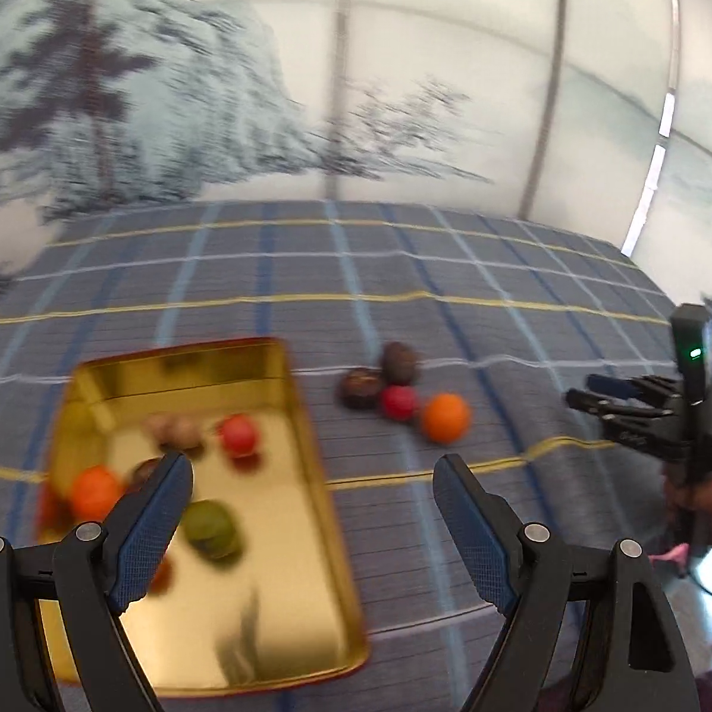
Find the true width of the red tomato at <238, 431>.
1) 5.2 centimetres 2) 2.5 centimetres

2

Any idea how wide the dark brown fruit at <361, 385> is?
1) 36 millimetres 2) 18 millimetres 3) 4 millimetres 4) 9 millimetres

1

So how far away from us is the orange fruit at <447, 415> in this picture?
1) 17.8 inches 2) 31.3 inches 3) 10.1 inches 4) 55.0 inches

3

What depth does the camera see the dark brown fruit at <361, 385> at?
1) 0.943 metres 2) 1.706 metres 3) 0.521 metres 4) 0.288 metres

4

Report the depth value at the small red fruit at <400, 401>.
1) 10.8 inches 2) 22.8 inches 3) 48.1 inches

1

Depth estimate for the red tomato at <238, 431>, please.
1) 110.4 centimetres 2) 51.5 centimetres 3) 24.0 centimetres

3

